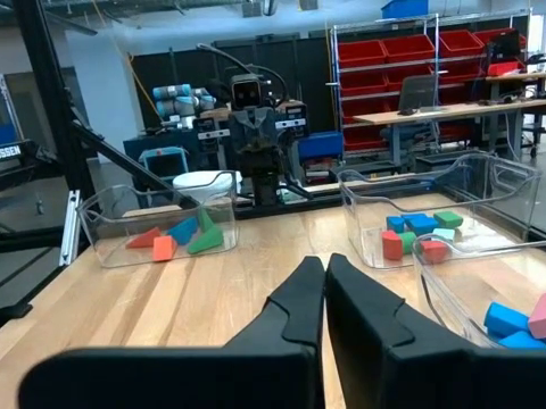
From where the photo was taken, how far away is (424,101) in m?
3.546

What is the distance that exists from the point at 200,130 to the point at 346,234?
29.6cm

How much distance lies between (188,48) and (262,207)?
4.335m

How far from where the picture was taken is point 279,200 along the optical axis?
0.783 m

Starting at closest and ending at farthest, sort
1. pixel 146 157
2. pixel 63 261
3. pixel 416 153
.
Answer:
pixel 63 261, pixel 146 157, pixel 416 153

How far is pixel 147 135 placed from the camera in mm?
2671

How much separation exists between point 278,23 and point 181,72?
1.285 metres

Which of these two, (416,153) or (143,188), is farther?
(416,153)

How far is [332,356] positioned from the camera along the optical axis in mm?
348

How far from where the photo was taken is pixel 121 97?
4.774 m

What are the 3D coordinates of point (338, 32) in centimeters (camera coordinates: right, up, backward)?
(69.2, 181.4, -384.7)

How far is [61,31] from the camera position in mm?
4669

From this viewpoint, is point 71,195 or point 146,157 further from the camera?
point 146,157

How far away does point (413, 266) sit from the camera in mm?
489

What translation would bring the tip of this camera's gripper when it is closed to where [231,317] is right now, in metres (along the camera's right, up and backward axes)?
(-0.064, -0.114, -0.327)

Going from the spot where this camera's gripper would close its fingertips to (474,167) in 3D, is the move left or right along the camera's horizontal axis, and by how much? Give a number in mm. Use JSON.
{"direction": "right", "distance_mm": 338}

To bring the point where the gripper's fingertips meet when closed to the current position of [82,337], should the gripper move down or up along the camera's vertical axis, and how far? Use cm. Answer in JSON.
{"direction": "down", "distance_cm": 13.7}

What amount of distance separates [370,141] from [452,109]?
2.715 ft

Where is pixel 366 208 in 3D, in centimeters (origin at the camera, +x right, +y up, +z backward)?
(13.8, -0.6, -53.5)

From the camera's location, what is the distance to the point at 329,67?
3.918m

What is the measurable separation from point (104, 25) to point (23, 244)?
4.706 metres

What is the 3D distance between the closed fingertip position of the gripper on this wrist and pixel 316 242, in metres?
0.504

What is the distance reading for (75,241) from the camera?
691 millimetres

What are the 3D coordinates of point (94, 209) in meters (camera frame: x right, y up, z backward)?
(-0.309, -0.009, -0.656)

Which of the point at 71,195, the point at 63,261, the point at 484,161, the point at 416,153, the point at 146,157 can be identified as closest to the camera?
the point at 484,161

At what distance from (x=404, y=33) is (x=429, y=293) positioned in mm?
4153

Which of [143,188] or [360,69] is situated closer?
[143,188]
